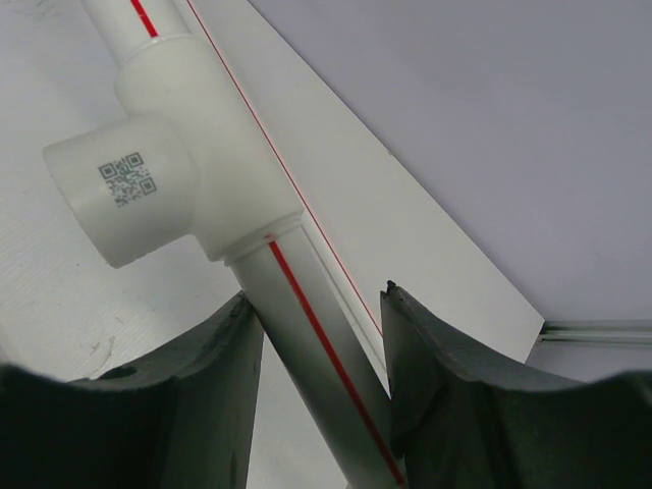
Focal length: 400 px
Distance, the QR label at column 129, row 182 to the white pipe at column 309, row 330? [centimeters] 6.4
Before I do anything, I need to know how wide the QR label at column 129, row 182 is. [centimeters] 1.0
